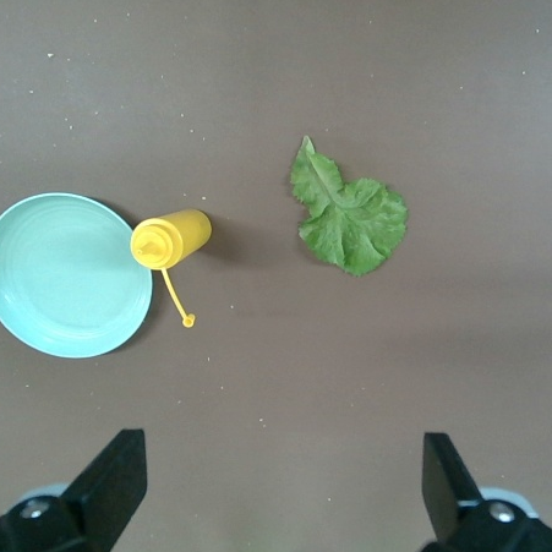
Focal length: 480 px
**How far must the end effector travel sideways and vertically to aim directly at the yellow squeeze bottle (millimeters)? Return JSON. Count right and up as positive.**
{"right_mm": -125, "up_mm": 58}

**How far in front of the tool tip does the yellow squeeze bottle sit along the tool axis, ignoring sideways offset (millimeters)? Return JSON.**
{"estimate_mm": 264}

